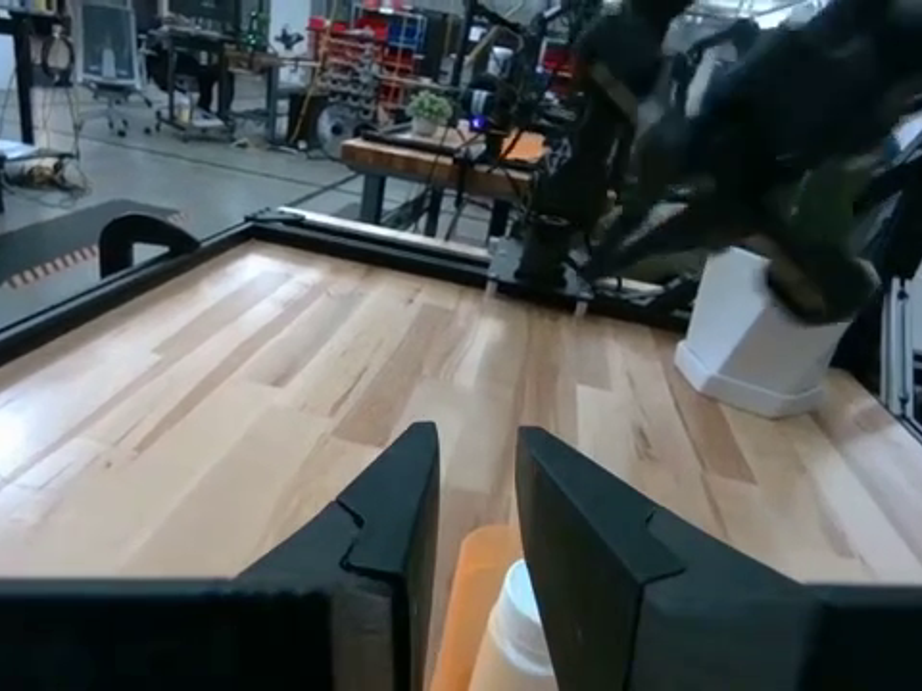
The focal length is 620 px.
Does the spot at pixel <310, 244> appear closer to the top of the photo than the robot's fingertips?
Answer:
Yes.
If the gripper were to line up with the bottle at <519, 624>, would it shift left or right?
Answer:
From what I can see, right.
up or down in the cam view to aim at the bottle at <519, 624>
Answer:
In the picture, down.
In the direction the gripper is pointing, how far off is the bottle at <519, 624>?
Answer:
Roughly 75 mm ahead of the tips.
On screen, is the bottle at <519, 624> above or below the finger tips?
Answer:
In the shot, the bottle at <519, 624> is below the finger tips.
